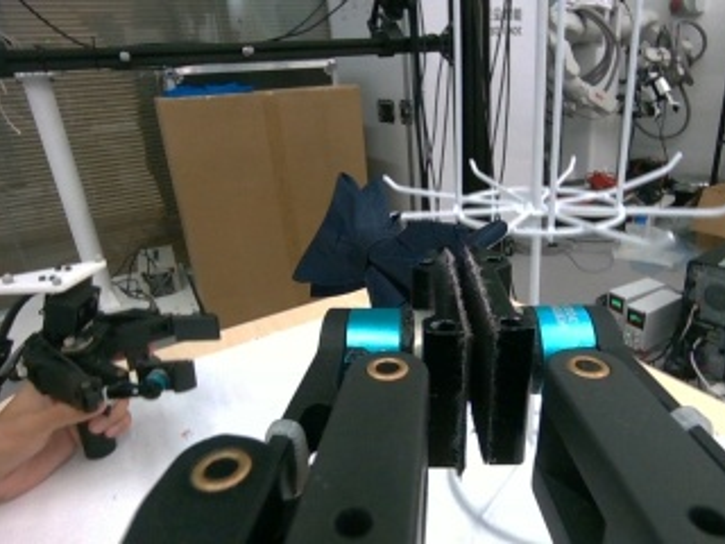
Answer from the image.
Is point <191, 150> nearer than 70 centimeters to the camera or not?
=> No
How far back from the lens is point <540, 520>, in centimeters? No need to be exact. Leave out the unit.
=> 32
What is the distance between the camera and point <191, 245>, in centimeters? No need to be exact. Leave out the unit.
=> 189
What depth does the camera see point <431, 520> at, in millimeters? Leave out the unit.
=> 334
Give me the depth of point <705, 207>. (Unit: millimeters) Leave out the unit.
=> 2300
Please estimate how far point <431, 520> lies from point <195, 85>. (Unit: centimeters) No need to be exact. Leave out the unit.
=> 194
